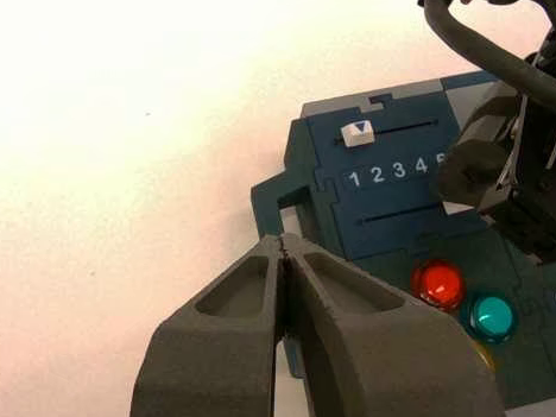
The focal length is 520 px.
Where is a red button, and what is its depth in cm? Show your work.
Position in the image: (438, 288)
Endpoints: (414, 271), (463, 295)
Size in pixels = √((463 - 414)² + (295 - 271)²) = 55 px
Real size ≈ 3.0 cm
Depth = focal length · real size / size in pixels = 520 · 3.0 / 55 = 28.4 cm
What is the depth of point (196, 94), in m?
0.452
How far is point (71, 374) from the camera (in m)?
0.369
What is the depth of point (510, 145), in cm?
24.0
